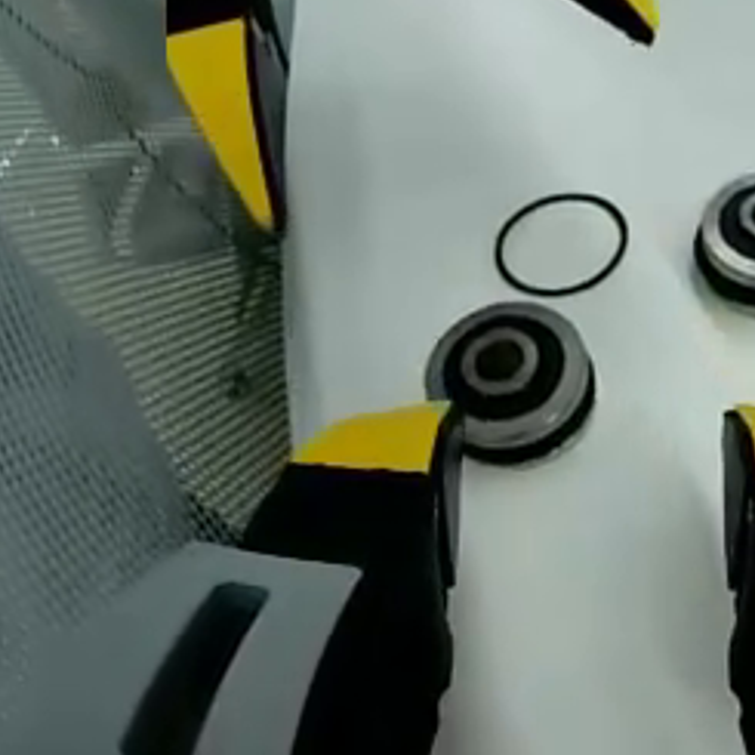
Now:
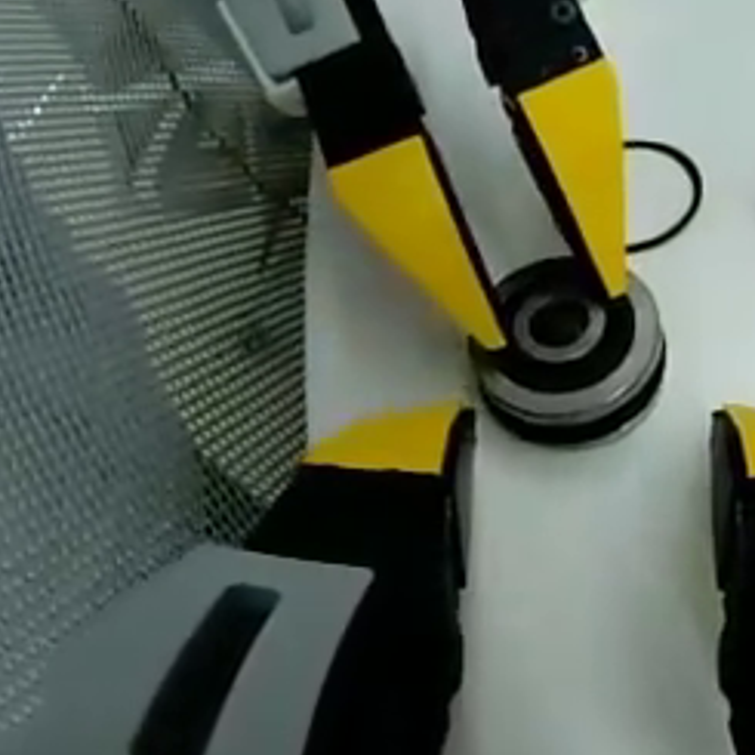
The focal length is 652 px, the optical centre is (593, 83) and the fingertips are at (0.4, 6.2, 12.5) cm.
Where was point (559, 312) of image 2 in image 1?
[498, 351]
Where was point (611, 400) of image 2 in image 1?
[546, 425]
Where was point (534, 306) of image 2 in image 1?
[478, 346]
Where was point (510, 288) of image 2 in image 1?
[457, 330]
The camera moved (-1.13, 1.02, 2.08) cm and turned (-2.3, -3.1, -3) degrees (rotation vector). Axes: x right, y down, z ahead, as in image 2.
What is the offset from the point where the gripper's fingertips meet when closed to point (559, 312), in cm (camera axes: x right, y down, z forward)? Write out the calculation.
Same point in image 1: (498, 351)
Lens distortion: too large to triangulate
Estimated depth ≈ 13.3 cm
Right of the camera ≈ -0.7 cm
Down from the camera ≈ 4.9 cm
Offset = (right, down, depth) - fingertips = (-0.7, 4.9, 13.3) - (0.4, 6.2, 12.5) = (-1.1, -1.3, 0.8) cm
Would closing now pinch that exact spot? maybe
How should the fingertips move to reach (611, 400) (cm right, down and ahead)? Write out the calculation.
Same point in image 1: (546, 425)
Lens distortion: too large to triangulate
Estimated depth ≈ 11.7 cm
Right of the camera ≈ 0.4 cm
Down from the camera ≈ 6.2 cm
Offset = (right, down, depth) - fingertips = (0.4, 6.2, 11.7) - (0.4, 6.2, 12.5) = (0.0, 0.0, -0.8) cm
Would closing now pinch that exact spot? yes
